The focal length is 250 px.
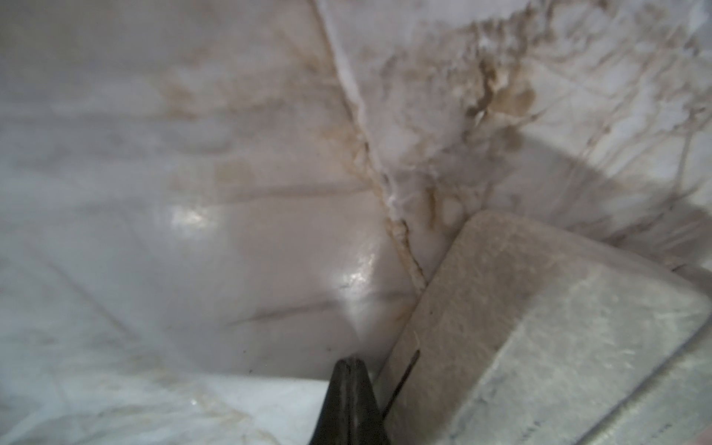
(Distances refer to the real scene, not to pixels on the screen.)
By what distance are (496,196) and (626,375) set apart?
5.4 centimetres

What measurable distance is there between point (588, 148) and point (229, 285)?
11.0cm

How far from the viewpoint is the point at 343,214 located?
67mm

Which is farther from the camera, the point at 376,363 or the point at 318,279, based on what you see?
the point at 376,363

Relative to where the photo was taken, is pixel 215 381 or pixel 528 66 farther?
pixel 215 381

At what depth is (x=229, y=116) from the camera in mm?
52

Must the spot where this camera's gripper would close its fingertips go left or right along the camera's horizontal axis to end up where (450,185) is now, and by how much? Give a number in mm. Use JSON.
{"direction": "right", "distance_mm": 28}

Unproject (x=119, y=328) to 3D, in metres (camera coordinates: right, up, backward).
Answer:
(-0.063, -0.025, -0.068)

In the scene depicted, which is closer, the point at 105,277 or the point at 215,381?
the point at 105,277

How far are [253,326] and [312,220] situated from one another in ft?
0.122

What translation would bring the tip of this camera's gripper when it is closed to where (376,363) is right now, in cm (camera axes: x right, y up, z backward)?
(0.9, 0.3, 0.0)

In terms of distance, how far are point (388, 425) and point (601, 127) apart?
107mm

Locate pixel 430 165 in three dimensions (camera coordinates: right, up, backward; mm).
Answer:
(21, 16, -66)

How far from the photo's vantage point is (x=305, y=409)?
99 mm

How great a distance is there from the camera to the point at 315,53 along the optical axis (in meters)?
0.050

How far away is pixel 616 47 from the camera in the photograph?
6.2 cm

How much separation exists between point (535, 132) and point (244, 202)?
0.256 feet

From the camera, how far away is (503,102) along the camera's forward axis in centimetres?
6.2

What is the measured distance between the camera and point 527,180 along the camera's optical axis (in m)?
0.074

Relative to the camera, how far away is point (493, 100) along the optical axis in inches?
2.43

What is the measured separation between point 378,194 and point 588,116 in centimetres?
6.2

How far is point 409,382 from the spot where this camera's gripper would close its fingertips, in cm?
2.5

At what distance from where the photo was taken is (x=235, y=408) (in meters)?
0.091

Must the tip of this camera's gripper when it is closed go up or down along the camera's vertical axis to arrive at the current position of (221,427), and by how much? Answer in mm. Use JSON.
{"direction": "down", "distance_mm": 19}

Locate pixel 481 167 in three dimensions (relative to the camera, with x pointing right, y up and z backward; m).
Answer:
(0.036, 0.016, -0.069)
